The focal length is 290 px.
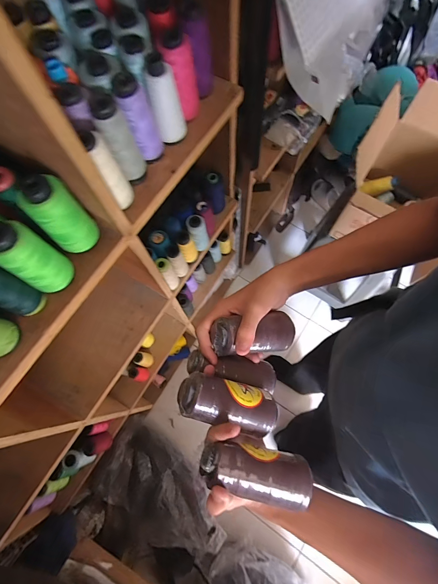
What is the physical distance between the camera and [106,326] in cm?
71.2

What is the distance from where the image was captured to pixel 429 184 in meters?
0.93

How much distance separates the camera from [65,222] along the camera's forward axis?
0.35m

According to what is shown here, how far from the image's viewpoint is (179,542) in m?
0.97

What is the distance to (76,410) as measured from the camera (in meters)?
0.65

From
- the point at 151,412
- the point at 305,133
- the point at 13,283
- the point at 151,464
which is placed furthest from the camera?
the point at 151,412

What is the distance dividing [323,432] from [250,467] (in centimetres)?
65.6

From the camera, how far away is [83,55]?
413 mm

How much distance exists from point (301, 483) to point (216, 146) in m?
0.71

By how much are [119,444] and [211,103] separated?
3.651 feet

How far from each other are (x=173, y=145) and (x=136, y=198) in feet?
0.35

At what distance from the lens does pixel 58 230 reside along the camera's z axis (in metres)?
0.35

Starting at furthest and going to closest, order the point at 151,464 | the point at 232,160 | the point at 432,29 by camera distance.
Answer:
the point at 432,29 → the point at 151,464 → the point at 232,160

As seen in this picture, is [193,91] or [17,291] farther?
[193,91]

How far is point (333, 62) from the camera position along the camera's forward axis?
1.942ft

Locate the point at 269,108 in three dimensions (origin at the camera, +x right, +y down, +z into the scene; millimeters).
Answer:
(154, -554, 880)

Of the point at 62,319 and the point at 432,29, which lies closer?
the point at 62,319

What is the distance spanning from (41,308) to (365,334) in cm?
47.0

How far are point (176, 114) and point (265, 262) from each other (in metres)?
1.11

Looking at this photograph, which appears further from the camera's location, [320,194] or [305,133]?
[320,194]

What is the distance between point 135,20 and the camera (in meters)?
0.39

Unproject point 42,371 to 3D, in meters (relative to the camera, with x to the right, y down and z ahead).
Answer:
(-0.395, 0.178, 0.650)

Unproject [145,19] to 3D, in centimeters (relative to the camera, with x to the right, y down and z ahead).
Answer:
(-10.0, -37.3, 39.9)
